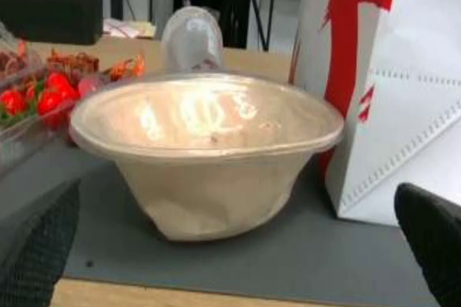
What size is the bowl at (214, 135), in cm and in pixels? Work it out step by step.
Physical size ≈ 14.1 cm
Opposite edges: (160, 78), (282, 206)
Size in the image = √((282 - 160)² + (206 - 78)²) = 177 px
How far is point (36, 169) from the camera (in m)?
0.354
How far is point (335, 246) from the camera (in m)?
0.294
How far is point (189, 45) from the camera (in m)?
0.487
